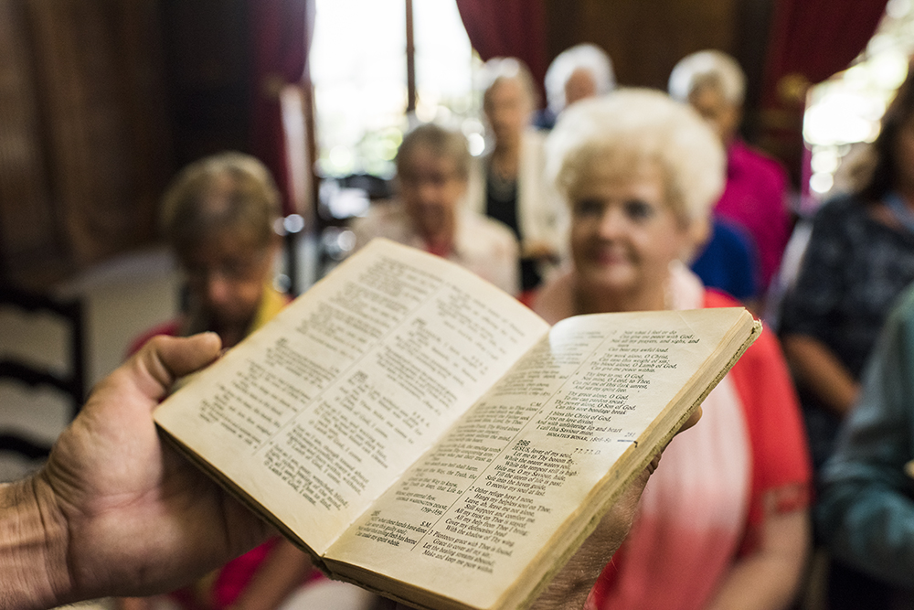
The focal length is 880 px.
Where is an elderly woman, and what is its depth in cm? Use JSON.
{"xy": [744, 162], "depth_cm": 229.4}
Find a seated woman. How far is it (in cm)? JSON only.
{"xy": [515, 171], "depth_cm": 227.3}
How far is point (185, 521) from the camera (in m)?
0.793
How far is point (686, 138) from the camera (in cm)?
115.1
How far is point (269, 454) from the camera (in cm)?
71.3
